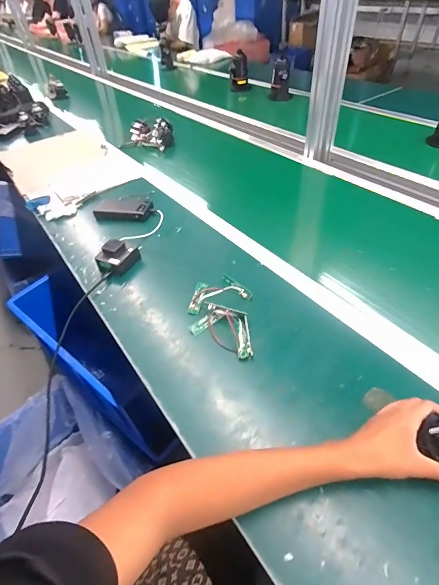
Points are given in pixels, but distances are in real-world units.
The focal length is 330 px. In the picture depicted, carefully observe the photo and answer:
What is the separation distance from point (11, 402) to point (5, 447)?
60.1cm

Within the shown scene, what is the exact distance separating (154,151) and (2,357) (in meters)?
1.24

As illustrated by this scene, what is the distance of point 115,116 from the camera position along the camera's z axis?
244.9 cm

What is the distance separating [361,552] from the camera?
37.1cm

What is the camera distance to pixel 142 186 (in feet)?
3.39

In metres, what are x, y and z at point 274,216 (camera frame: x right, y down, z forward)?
(0.308, -0.429, 1.846)

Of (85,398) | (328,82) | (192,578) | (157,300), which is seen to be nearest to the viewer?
(192,578)

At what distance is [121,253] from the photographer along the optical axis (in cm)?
75.5

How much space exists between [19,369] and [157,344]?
1349mm

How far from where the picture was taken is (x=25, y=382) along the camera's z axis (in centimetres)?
157.4

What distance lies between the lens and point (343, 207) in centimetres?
132.2

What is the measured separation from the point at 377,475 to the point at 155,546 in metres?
0.25

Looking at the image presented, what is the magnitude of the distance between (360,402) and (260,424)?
15.5 centimetres

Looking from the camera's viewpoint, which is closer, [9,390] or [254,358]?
[254,358]

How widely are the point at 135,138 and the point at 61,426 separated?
1108 mm

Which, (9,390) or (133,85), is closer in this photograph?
(9,390)

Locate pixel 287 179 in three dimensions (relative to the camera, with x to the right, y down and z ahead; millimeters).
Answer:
(348, -579, 1687)

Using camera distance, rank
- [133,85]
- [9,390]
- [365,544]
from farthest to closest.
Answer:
1. [133,85]
2. [9,390]
3. [365,544]

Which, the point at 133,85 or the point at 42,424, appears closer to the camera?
the point at 42,424

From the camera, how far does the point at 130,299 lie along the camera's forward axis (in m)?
0.70

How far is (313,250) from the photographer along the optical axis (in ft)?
4.79

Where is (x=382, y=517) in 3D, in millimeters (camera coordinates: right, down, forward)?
(194, 268, 391)

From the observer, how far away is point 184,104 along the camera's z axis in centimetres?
170.1
